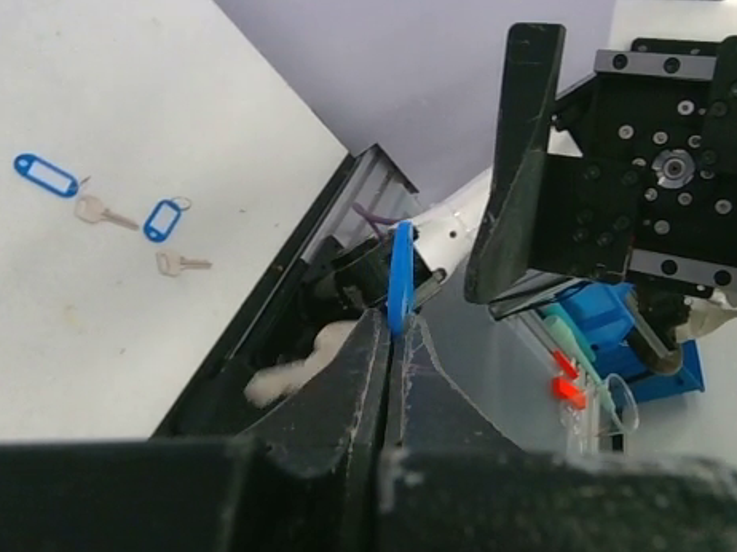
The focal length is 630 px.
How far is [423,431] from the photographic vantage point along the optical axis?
0.080m

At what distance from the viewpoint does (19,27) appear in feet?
1.779

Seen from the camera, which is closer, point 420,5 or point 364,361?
point 364,361

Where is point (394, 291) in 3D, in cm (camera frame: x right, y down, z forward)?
(0.6, 0.3, 12.8)

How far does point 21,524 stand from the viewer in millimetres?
33

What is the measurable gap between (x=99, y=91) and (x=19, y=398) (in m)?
0.285

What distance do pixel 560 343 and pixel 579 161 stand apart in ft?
2.751

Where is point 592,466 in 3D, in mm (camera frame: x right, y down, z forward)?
(12, 10, 33)

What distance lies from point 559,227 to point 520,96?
0.057m

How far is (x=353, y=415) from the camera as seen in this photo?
87mm

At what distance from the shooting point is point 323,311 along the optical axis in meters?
0.624

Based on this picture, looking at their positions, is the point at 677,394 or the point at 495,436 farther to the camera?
the point at 677,394

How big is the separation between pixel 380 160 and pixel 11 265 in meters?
0.505

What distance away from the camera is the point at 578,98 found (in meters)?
0.264

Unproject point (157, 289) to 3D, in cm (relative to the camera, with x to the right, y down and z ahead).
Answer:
(-17.6, 1.1, 54.0)

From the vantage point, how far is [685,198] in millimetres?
241

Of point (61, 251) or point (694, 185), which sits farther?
point (61, 251)

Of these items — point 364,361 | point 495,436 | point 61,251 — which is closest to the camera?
point 495,436

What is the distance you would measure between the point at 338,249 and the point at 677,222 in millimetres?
501

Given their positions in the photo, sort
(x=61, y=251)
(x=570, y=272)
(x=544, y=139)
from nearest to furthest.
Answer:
(x=544, y=139) → (x=570, y=272) → (x=61, y=251)

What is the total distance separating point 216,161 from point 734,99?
517 mm

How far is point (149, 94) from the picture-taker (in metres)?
0.616

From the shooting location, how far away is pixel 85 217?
1.703 feet
